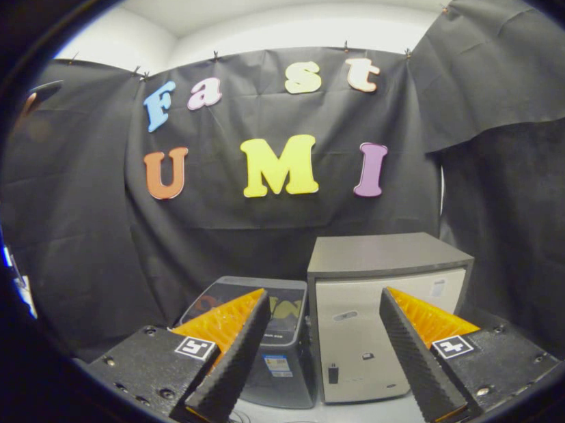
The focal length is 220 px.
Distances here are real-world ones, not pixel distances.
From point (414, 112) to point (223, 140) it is 35 inches.
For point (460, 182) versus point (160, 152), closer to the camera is point (460, 182).
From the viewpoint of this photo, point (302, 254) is 36 inches away.
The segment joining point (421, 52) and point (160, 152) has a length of 57 inches.
